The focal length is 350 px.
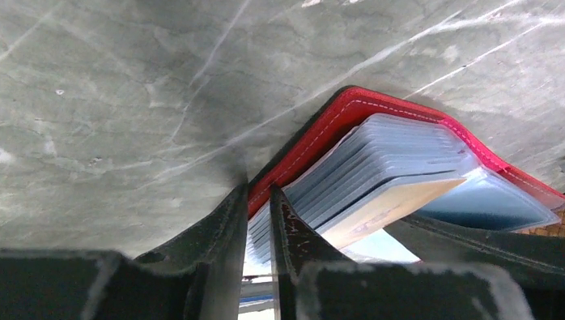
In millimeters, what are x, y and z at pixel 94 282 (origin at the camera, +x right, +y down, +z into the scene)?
(-18, 11, 32)

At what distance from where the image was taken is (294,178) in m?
0.150

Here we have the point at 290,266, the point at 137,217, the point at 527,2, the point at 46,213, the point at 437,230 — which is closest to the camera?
the point at 290,266

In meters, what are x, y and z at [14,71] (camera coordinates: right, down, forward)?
(-0.059, -0.019, 0.074)

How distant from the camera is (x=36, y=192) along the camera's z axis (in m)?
0.113

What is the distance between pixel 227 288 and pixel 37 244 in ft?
0.331

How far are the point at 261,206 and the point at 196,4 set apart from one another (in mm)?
108

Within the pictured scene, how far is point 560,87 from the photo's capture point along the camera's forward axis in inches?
6.37

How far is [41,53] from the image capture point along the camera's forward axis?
7.2 centimetres

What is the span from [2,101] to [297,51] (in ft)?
0.241

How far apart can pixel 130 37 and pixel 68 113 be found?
0.097 ft

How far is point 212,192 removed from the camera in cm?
14.8

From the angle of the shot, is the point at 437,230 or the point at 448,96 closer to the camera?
the point at 448,96

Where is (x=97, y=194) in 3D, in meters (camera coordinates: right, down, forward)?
(-0.067, 0.013, 0.124)

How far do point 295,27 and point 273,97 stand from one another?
2.5 cm

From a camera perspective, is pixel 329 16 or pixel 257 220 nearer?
pixel 329 16

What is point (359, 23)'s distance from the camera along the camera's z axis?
0.303ft

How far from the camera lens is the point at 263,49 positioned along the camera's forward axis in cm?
9.0

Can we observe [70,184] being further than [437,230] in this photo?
No

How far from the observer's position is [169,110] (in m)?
0.099

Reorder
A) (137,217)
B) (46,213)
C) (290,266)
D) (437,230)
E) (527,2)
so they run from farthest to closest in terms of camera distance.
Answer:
1. (437,230)
2. (137,217)
3. (46,213)
4. (527,2)
5. (290,266)

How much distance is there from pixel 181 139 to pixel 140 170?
2.1 centimetres

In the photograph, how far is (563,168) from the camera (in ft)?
0.883
